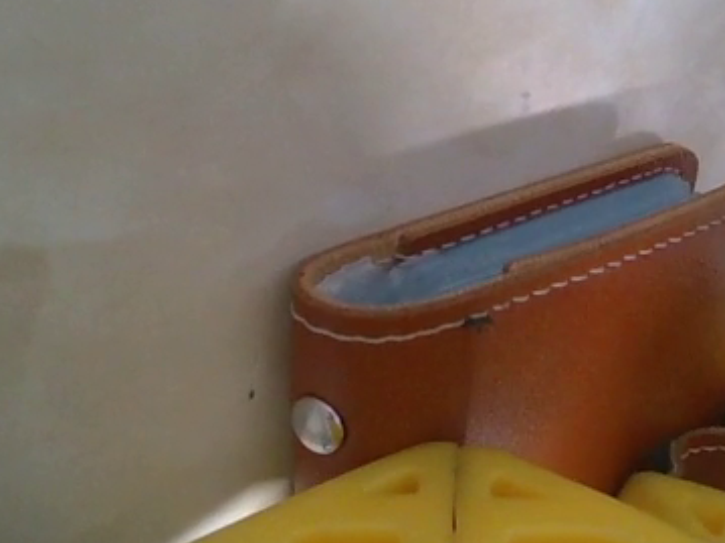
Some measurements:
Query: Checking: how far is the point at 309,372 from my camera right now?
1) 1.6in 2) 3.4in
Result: 2)
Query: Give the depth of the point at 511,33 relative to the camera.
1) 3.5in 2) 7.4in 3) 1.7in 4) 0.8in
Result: 1)
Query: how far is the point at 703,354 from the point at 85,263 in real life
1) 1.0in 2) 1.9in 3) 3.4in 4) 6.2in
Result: 3)
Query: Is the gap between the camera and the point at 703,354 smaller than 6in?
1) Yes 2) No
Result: 1)
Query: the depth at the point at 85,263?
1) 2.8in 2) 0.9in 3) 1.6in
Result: 1)
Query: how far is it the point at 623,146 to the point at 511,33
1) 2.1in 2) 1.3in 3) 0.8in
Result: 2)
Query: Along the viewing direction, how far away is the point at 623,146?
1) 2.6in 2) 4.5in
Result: 2)
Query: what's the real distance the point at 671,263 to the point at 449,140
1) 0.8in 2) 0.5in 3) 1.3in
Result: 3)
